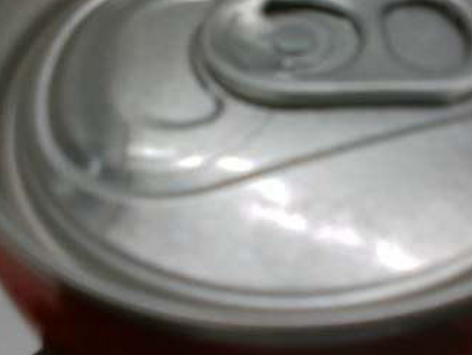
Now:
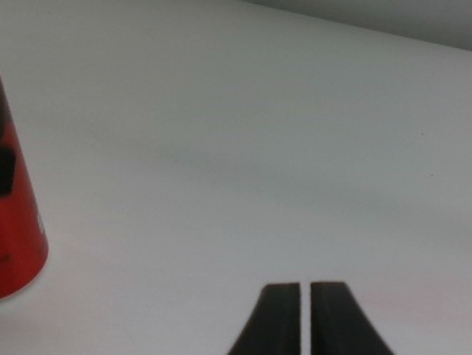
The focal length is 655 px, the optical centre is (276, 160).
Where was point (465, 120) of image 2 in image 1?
out of view
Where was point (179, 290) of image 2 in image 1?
out of view
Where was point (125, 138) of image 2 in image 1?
hidden
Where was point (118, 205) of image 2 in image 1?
out of view
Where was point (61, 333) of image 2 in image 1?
out of view
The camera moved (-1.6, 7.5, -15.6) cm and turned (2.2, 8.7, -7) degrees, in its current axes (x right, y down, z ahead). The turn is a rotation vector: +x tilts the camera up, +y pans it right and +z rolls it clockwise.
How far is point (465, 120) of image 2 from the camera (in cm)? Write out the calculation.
Match in image 1: out of view, so can't triangulate
Depth ≈ 45.6 cm
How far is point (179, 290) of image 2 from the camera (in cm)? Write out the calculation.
Match in image 1: out of view, so can't triangulate
Depth ≈ 32.8 cm
